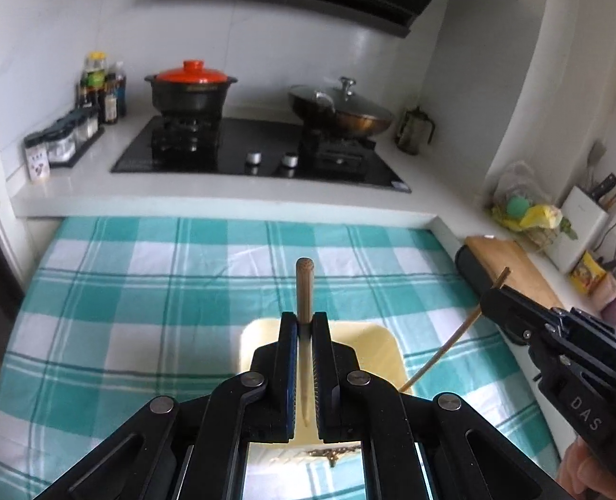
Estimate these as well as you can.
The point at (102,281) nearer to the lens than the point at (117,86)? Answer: yes
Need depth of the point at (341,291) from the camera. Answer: 19.9 inches
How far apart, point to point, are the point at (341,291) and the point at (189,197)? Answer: 13.1 inches
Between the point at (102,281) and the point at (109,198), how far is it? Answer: 7.0 inches
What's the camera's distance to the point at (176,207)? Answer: 20.6 inches
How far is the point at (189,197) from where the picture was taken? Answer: 20.5 inches
